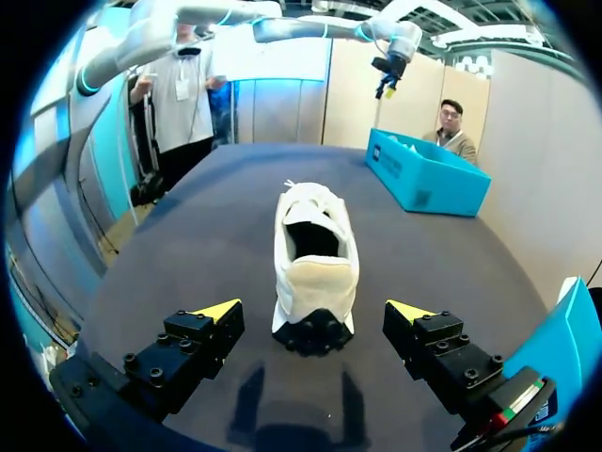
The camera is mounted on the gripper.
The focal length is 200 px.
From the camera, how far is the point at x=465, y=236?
39 cm
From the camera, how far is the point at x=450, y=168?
38 cm
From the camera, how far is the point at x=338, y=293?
15 cm
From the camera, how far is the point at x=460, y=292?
26 cm
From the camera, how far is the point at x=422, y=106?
179 cm
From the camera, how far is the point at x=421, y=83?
160 cm
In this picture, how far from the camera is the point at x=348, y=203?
45 cm
